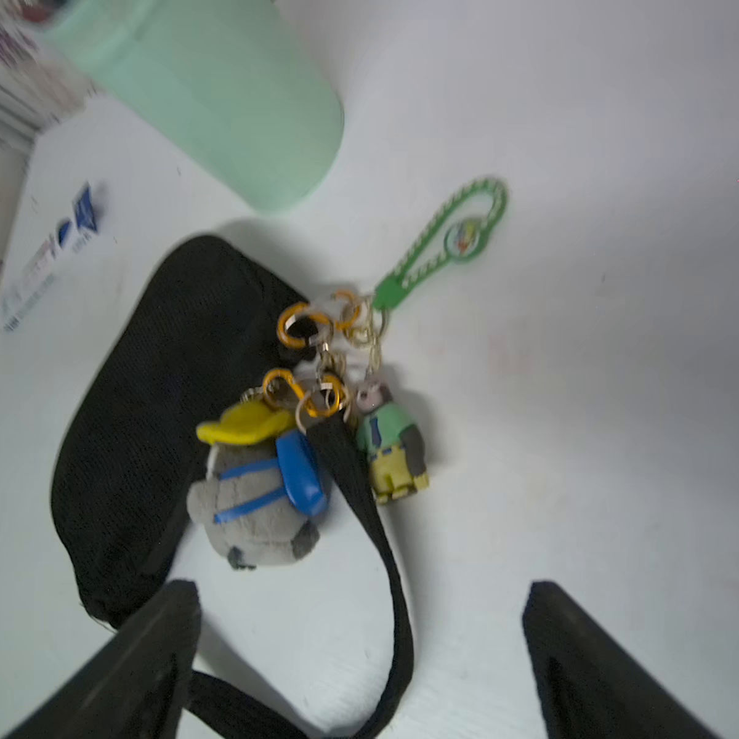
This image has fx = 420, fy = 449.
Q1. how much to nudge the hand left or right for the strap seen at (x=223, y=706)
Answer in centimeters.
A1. Left 7.2 cm.

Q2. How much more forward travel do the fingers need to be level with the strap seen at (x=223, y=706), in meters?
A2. 0.063 m.

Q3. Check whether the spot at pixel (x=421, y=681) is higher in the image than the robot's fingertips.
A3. No.

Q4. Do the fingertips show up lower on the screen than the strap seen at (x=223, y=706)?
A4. No.

